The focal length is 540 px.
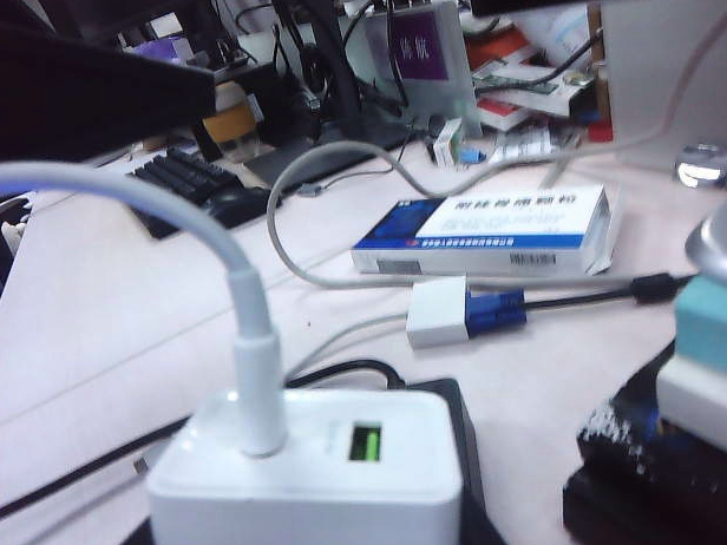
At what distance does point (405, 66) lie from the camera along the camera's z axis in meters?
0.748

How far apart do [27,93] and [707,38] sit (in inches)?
16.98

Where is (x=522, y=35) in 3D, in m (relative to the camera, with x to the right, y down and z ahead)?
(0.208, -0.310, 0.704)

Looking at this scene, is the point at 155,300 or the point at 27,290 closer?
the point at 155,300

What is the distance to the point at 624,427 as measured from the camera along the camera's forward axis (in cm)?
19.4

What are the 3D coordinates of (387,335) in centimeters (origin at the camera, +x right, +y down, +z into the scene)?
(1.7, 4.4, 37.5)

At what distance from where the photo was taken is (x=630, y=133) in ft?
1.559

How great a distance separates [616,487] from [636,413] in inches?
1.09

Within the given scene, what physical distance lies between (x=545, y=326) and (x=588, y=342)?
30 millimetres

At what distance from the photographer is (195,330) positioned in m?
0.468

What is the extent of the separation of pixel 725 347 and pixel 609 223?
0.244 m

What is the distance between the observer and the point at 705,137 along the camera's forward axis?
41.9 cm

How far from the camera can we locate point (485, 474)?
9.99 inches

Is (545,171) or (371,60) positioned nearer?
(545,171)

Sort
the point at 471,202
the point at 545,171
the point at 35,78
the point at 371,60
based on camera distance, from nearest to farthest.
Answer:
1. the point at 35,78
2. the point at 471,202
3. the point at 545,171
4. the point at 371,60

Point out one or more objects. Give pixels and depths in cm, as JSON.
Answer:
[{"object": "blue-and-white box", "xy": [485, 229], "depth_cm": 41.6}, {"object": "strip", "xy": [460, 406], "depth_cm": 25.2}, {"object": "blue connector", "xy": [496, 309], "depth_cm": 33.9}, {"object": "charger", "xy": [309, 481], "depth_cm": 7.3}]

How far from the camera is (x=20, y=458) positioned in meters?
0.384

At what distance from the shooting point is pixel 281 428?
8.1 centimetres
